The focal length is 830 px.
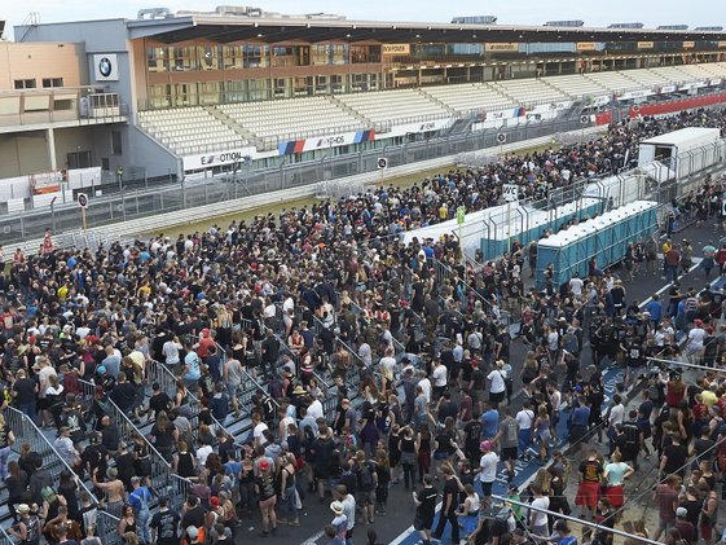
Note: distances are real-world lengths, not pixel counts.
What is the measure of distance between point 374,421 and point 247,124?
3673cm

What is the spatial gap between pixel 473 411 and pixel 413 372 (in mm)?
1354

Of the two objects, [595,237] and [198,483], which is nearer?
[198,483]

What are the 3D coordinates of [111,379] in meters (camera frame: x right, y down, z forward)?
(-4.33, 1.85, 14.12)

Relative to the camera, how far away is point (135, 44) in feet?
144

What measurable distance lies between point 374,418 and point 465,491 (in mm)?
2155

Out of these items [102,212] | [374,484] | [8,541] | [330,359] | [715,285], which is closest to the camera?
[8,541]

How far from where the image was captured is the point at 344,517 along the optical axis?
10.7 meters

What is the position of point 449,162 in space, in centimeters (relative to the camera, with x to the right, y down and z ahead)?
(515, -662, 5045)

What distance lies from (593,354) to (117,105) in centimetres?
3258

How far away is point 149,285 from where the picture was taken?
2060 centimetres

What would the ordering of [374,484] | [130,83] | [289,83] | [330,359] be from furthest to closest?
1. [289,83]
2. [130,83]
3. [330,359]
4. [374,484]

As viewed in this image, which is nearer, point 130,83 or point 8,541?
point 8,541

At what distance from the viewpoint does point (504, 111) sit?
63210 mm

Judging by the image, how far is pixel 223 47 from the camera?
50034 millimetres

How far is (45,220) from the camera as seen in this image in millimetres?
29322

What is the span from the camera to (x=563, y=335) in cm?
1825

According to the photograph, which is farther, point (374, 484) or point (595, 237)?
point (595, 237)

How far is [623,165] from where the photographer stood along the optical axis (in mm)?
42103

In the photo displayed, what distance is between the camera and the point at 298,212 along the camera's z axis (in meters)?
32.0

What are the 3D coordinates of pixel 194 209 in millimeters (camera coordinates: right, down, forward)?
(-7156, -2696, 34932)

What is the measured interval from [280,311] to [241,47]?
3657 centimetres

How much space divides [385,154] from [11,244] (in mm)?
22276
